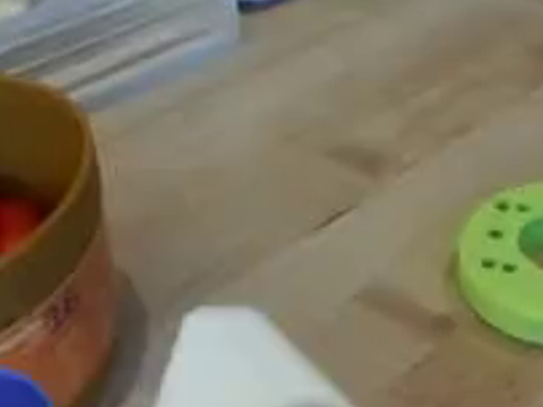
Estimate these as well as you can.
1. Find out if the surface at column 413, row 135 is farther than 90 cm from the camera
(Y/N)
N
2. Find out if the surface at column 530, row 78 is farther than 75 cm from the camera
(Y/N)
N
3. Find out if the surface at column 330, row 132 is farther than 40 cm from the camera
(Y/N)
Y
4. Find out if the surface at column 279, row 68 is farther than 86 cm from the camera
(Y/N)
N
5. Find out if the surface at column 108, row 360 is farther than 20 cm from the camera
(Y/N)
Y
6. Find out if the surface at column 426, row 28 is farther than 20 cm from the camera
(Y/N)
Y
